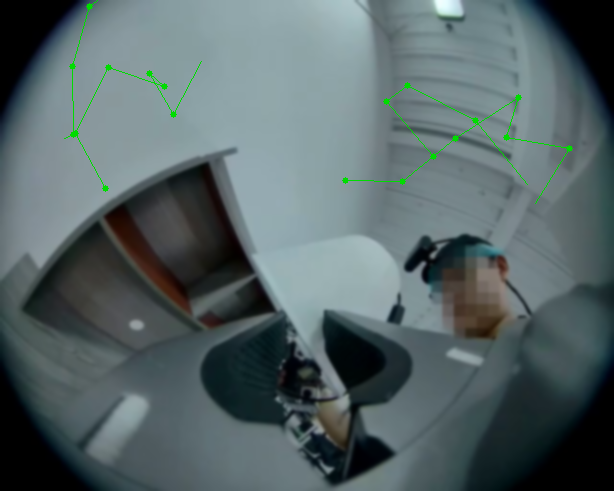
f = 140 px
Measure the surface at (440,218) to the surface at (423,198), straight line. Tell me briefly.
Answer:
Looks like 0.274 m.
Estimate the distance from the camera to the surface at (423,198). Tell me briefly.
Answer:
Looks like 1.217 m.
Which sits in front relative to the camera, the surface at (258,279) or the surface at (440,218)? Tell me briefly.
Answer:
The surface at (258,279), I think.
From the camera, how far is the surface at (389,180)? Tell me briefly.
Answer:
About 1.361 m.
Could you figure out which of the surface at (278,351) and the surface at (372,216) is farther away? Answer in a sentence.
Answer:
The surface at (372,216) is farther.
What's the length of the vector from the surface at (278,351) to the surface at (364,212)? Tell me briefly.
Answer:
Around 1.274 m.
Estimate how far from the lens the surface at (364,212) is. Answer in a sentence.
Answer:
I'd say 1.199 m.
